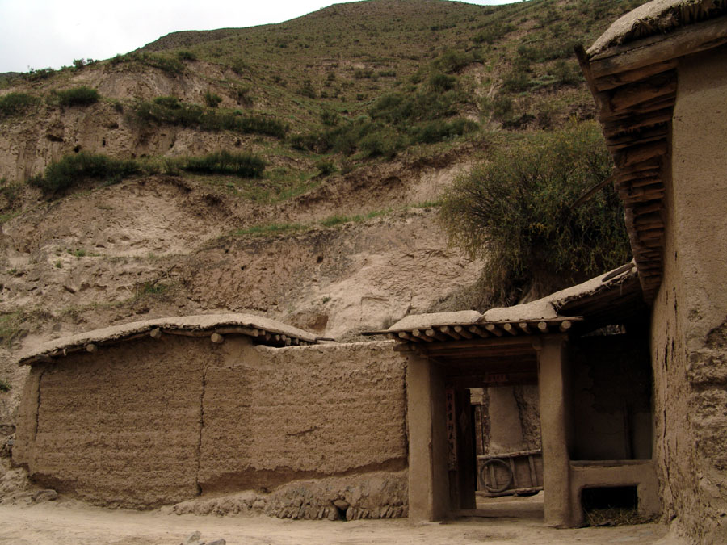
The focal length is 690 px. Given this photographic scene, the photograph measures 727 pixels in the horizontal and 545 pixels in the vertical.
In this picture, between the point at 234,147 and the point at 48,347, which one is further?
the point at 234,147

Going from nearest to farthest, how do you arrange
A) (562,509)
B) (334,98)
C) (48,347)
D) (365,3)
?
1. (562,509)
2. (48,347)
3. (334,98)
4. (365,3)

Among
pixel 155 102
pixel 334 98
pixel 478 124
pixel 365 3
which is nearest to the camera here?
pixel 478 124

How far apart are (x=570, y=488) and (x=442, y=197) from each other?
12617 millimetres

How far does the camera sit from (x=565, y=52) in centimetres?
3375

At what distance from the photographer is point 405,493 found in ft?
31.5

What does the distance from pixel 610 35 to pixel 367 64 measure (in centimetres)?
5236

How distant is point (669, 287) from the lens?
6828 millimetres

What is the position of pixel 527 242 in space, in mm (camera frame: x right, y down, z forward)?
(3890, -707, 16344)

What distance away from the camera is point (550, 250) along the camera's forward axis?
53.3 ft

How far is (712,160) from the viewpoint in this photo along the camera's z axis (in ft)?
17.8

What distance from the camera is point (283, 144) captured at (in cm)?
3503

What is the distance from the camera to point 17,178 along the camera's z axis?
32.4 metres

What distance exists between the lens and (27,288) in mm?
24109

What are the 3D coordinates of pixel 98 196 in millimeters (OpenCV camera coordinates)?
(-10499, -3004, 27328)

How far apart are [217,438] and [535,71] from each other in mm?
27558

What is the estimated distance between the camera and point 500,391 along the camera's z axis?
16.6m

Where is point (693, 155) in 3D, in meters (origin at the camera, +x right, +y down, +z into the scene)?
(2.64, -0.94, 5.53)

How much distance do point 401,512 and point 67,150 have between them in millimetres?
28543

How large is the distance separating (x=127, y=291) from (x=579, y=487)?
18822 mm

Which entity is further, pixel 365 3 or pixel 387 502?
pixel 365 3

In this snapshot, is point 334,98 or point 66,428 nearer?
point 66,428

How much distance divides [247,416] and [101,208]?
62.1 ft
